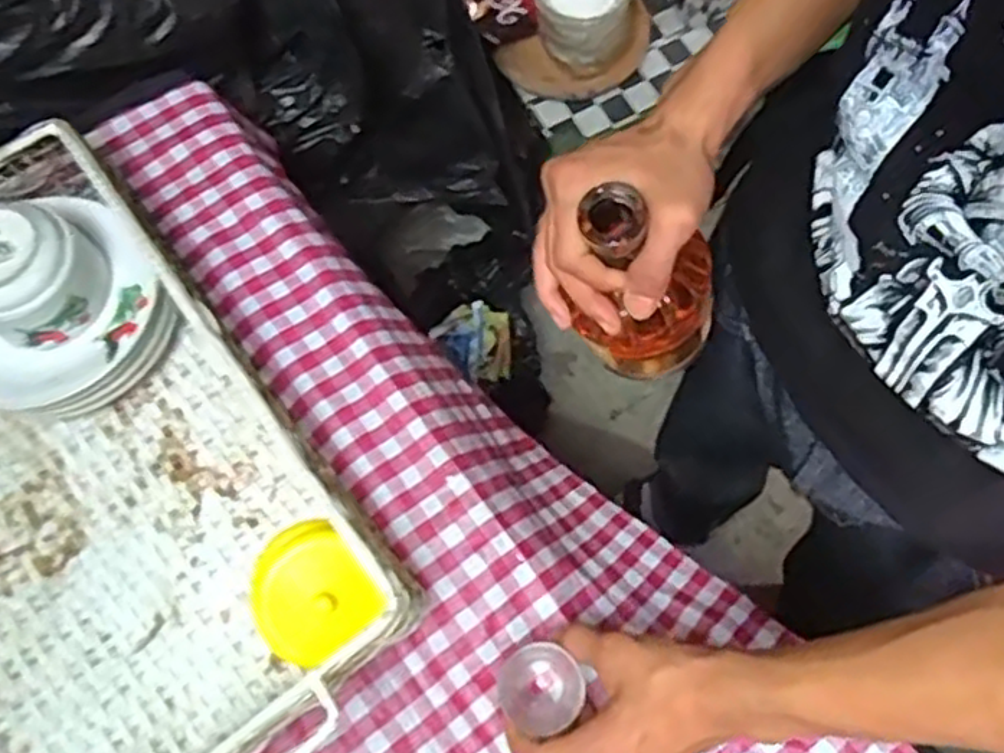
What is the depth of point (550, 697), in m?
0.478
